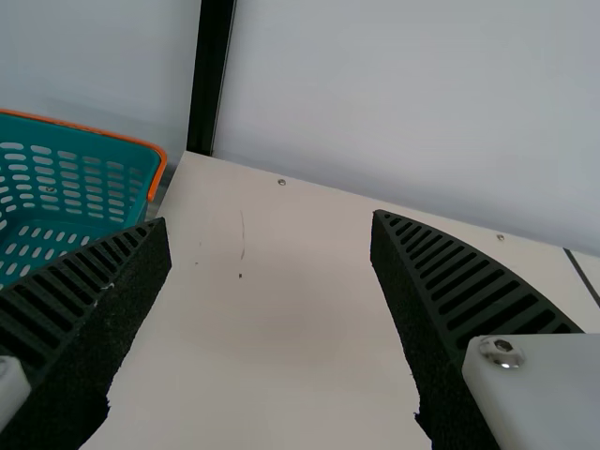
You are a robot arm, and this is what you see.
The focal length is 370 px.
### depth of the point at (12, 322)
a. 8 cm
b. 4 cm
a

### how far away is the point at (269, 24) from the camera in this shot
a. 89 cm
b. 17 cm
c. 52 cm
d. 30 cm
c

### Which one is more distant from the lens: the point at (105, 283) or the point at (371, 216)?
a. the point at (105, 283)
b. the point at (371, 216)
b

### Please tell me whether the point at (510, 33) or the point at (101, 82) is farther from the camera.
a. the point at (510, 33)
b. the point at (101, 82)
b

### Find the real distance, not the image one, between the point at (371, 216) and the point at (101, 82).
a. 101 cm
b. 50 cm
c. 25 cm
d. 204 cm
b

### What's the z-distance of the point at (293, 202) from the camera?
a. 31 cm
b. 16 cm
c. 115 cm
d. 60 cm
d

